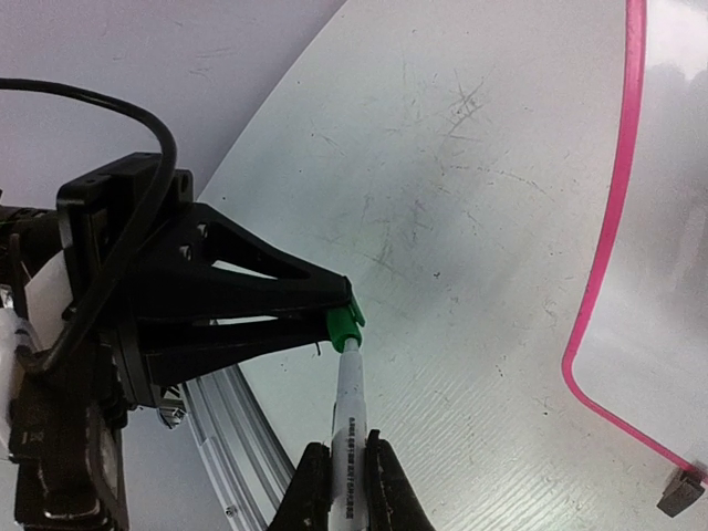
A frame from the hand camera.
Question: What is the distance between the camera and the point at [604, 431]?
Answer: 17.2 cm

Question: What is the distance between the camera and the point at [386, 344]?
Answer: 28.7 cm

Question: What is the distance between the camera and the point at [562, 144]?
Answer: 24.0 cm

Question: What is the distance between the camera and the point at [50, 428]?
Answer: 6.3 cm

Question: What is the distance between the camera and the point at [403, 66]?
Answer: 37.5 cm

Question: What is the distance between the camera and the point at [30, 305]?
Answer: 8.8 cm

